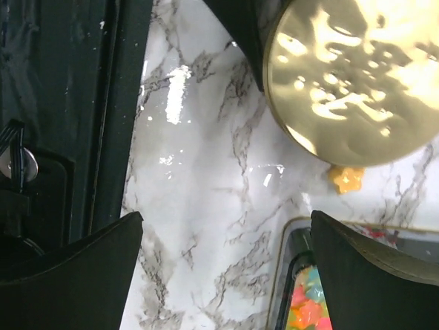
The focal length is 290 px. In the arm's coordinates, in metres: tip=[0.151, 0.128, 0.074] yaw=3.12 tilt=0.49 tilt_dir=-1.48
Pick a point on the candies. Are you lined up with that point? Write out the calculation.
Candies: at (306, 327)
Where the gripper would land: (233, 173)
Gap right in the picture ≈ 0.061 m
Gap up in the picture ≈ -0.138 m
Picture right, in the arm's axes = (cos(yaw), sin(yaw)) = (cos(3.12), sin(3.12)) = (-1.000, 0.022)
Picture up, in the arm's axes = (-sin(yaw), cos(yaw)) = (-0.022, -1.000)
Move = gap right × picture right + gap up × picture up = 0.061 × (-1.000, 0.022) + (-0.138) × (-0.022, -1.000) = (-0.058, 0.139) m
Goal = tip + move = (0.151, 0.128) + (-0.058, 0.139) = (0.093, 0.267) m
Distance to move = √((-0.058)² + 0.139²) = 0.151 m
Lined up (within 0.02 m)? 0.151 ≥ 0.02, so no
